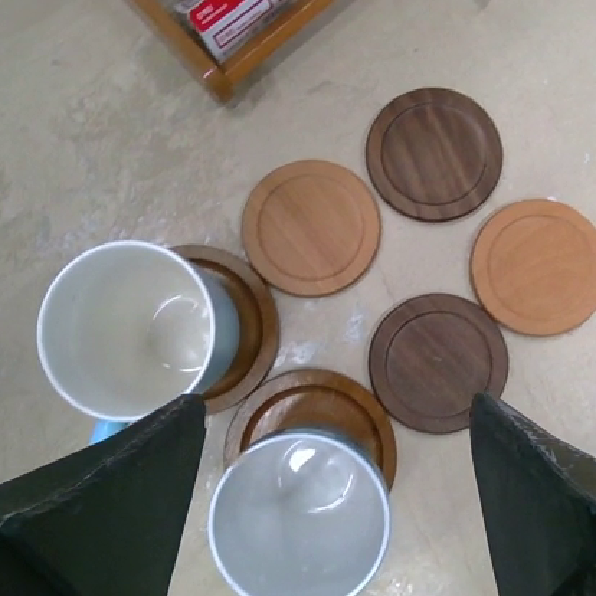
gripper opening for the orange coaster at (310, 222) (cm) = 9.0
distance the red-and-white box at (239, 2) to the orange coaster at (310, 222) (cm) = 13.9
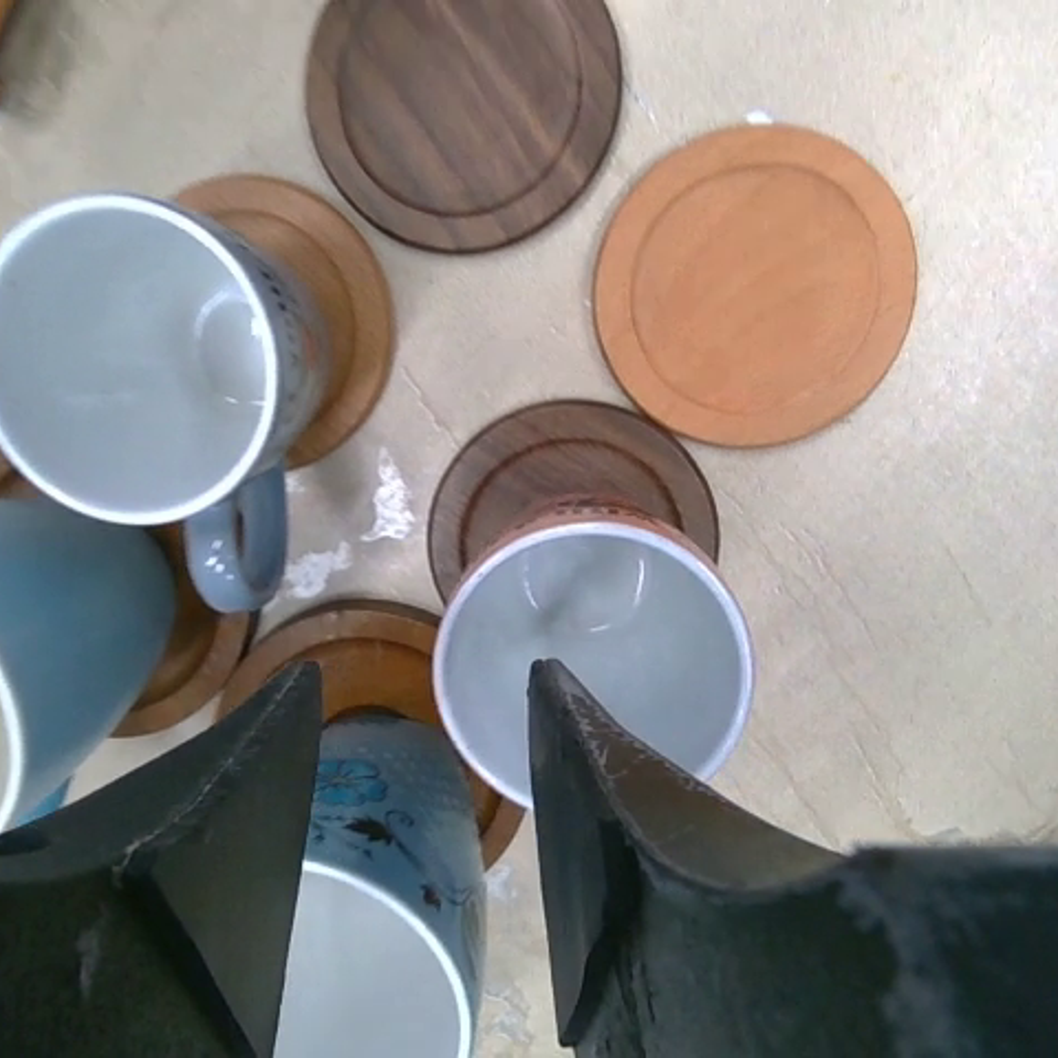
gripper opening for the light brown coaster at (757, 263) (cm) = 8.9
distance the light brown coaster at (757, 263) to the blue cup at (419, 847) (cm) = 18.2
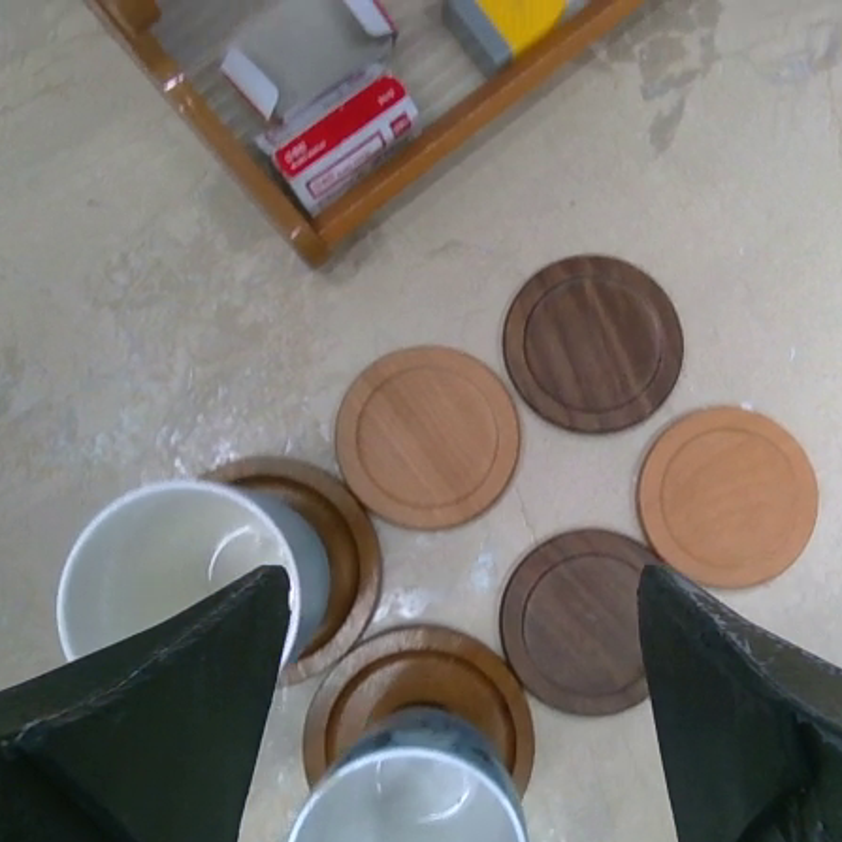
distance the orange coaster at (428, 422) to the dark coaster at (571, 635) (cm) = 12.5
